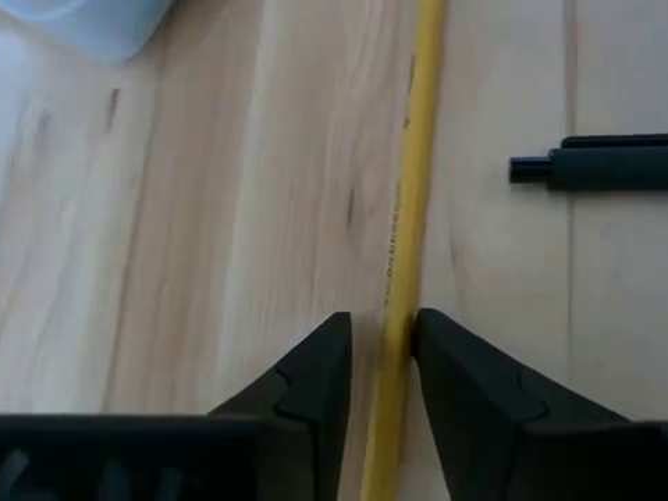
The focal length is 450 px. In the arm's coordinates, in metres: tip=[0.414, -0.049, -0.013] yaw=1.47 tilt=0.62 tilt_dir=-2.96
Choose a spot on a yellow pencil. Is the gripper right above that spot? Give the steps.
Yellow pencil: at (402, 221)
Where the gripper would land: (388, 333)
Error right in the image: about 0.006 m
Error up in the image: about 0.025 m
Image right, in the arm's axes = (cos(yaw), sin(yaw)) = (cos(1.47), sin(1.47)) = (0.101, 0.995)
Image up, in the arm's axes = (-sin(yaw), cos(yaw)) = (-0.995, 0.101)
Move = error right * image right + error up * image up = 0.006 * (0.101, 0.995) + 0.025 * (-0.995, 0.101) = (-0.024, 0.008) m
Goal = tip + move = (0.414, -0.049) + (-0.024, 0.008) = (0.390, -0.041) m
Distance to move = sqrt((-0.024)^2 + 0.008^2) = 0.025 m
Lined up (within 0.02 m)? 0.025 >= 0.02, so no
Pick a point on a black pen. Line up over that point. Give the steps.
Black pen: at (658, 162)
Where the gripper would land: (388, 333)
Error right in the image: about 0.059 m
Error up in the image: about 0.033 m
Image right, in the arm's axes = (cos(yaw), sin(yaw)) = (cos(1.47), sin(1.47)) = (0.101, 0.995)
Image up, in the arm's axes = (-sin(yaw), cos(yaw)) = (-0.995, 0.101)
Move = error right * image right + error up * image up = 0.059 * (0.101, 0.995) + 0.033 * (-0.995, 0.101) = (-0.027, 0.062) m
Goal = tip + move = (0.414, -0.049) + (-0.027, 0.062) = (0.387, 0.013) m
Distance to move = sqrt((-0.027)^2 + 0.062^2) = 0.068 m
Already lined up (within 0.02 m)? 0.068 >= 0.02, so no
